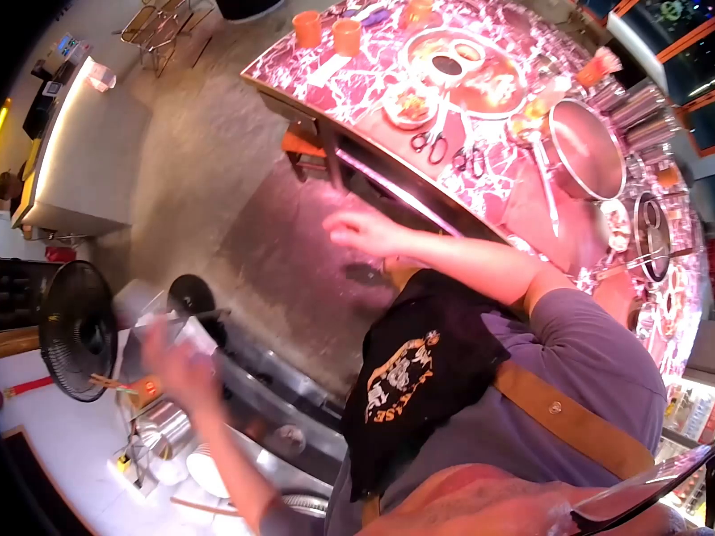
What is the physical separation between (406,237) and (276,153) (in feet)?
4.428

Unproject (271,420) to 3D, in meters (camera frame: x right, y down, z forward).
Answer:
(-0.370, 0.618, 0.959)

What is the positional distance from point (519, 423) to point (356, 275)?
1296mm

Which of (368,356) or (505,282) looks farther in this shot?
(368,356)

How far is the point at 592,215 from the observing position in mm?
640

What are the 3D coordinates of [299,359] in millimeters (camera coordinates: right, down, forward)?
(-328, 500, 1432)

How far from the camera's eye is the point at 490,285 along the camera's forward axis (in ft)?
1.263

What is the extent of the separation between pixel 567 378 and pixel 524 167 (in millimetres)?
705

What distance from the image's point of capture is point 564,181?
1.985ft

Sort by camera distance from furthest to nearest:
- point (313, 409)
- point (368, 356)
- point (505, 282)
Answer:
1. point (313, 409)
2. point (368, 356)
3. point (505, 282)

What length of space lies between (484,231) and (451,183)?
313mm

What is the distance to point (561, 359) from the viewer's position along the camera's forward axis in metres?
0.170

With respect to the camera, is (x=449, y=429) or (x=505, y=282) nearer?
(x=449, y=429)

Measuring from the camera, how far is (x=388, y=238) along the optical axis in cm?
42.6

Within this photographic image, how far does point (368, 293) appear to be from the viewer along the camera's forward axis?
1440mm

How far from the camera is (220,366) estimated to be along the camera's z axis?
999 mm

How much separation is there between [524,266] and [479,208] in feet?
1.092

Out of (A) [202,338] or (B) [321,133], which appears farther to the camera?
(A) [202,338]

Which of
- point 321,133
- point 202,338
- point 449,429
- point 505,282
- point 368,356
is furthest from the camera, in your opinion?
point 202,338

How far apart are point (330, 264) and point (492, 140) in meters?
1.009

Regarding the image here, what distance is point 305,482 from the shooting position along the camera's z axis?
669 millimetres

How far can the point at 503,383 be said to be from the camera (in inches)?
7.69

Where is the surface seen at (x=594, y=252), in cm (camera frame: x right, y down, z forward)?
(75.4, -5.6, 63.7)
